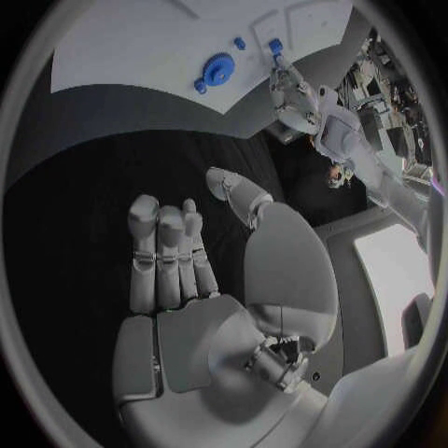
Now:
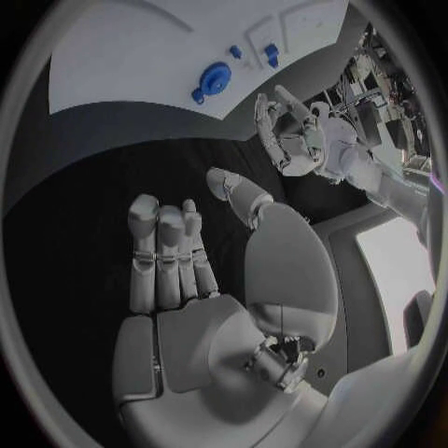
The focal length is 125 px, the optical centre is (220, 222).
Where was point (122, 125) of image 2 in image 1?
[122, 110]
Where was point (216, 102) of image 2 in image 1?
[218, 94]
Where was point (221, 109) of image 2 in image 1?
[223, 102]
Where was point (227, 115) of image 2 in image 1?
[229, 109]
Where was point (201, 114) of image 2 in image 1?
[202, 105]
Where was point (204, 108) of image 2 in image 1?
[206, 99]
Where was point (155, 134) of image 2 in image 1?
[155, 124]
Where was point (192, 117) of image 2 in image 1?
[194, 108]
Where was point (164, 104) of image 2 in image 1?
[166, 91]
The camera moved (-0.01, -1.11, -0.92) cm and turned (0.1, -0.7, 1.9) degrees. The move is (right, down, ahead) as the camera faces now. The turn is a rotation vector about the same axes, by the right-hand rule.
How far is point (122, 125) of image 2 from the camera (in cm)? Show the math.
In image 1: (122, 110)
Lens distortion: too large to triangulate
Depth ≈ 15.1 cm
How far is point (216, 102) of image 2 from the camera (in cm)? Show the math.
In image 1: (218, 94)
Lens distortion: small
Corrected for the turn = (218, 94) rotated by (-0.1, 0.7, -1.9) degrees = (215, 95)
Parallax in y = 95 - 102 = -7 px, too small to triangulate
Depth ≈ 25.0 cm
